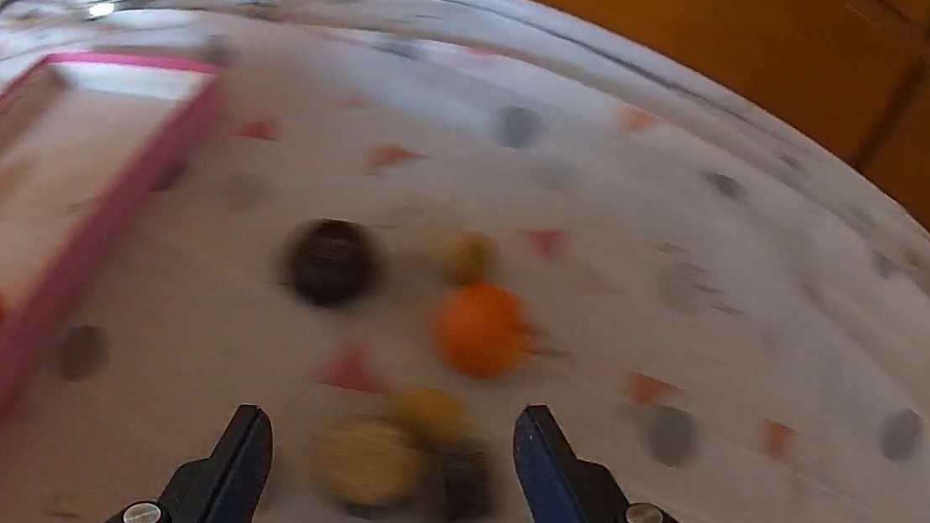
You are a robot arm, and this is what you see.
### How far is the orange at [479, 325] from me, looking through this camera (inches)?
8.0 in

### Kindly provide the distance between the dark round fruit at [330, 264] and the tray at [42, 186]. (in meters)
0.208 m

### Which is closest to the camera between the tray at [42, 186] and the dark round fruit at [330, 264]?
the dark round fruit

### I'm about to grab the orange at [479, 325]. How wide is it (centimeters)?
3.8 cm

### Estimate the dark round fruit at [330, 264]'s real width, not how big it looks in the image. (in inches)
1.6 in

